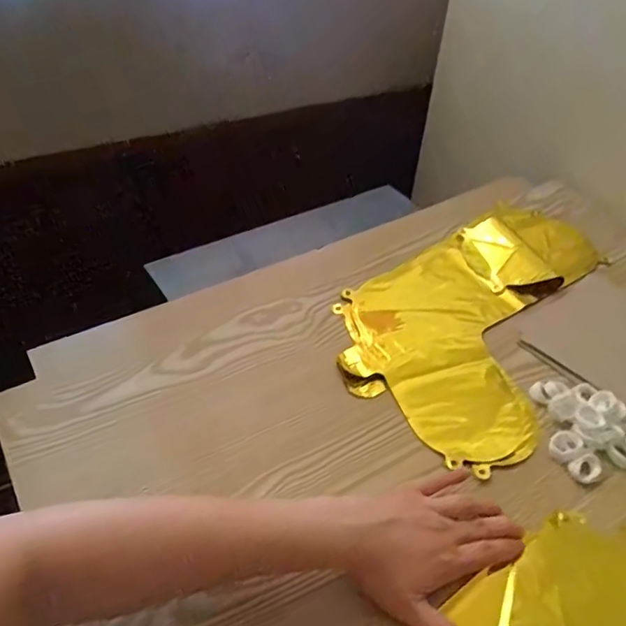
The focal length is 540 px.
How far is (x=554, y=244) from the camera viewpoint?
0.725 meters

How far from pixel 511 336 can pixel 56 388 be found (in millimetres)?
473

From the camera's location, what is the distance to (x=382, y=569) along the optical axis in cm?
36.9

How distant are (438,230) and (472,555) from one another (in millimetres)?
441

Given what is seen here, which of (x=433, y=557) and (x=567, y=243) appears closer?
(x=433, y=557)

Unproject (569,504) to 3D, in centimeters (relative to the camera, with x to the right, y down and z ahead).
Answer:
(21.2, 15.8, 45.1)

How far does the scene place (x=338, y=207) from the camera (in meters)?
0.812

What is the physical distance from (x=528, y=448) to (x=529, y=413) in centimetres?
4.3

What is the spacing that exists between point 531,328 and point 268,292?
0.984 ft

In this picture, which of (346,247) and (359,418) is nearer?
(359,418)

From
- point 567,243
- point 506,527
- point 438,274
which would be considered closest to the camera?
point 506,527

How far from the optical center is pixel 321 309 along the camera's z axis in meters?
0.615

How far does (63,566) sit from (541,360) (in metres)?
0.486

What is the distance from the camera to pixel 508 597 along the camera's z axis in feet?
1.291

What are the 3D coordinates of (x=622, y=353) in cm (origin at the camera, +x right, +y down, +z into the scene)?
(33.6, 4.4, 59.0)

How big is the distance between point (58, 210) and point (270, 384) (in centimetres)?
27.7

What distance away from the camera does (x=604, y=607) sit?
15.54 inches

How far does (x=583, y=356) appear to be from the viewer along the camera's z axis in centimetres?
59.1

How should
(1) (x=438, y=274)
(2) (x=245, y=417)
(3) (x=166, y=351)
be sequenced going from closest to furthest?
(2) (x=245, y=417)
(3) (x=166, y=351)
(1) (x=438, y=274)

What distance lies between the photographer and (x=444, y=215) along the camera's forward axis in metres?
0.746

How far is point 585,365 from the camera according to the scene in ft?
1.916

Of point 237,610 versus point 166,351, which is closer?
point 237,610

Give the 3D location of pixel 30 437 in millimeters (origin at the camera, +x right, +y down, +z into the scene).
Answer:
(-245, 108, 471)
